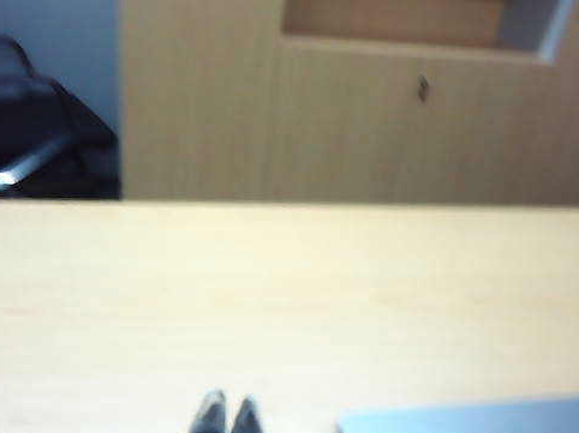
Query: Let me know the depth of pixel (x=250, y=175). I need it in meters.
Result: About 2.03 m.
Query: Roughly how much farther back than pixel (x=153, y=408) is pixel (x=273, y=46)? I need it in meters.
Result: Roughly 1.41 m.
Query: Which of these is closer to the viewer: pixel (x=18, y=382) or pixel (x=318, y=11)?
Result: Pixel (x=18, y=382) sits closer.
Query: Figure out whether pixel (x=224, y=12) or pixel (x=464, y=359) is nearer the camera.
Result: Pixel (x=464, y=359), I think.
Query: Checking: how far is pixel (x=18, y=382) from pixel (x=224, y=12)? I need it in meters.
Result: Around 1.54 m.
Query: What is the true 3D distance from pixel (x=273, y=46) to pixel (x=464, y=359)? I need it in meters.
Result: The distance is about 1.51 m.
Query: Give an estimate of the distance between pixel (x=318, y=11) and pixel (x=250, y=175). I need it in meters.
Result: They're about 0.78 m apart.
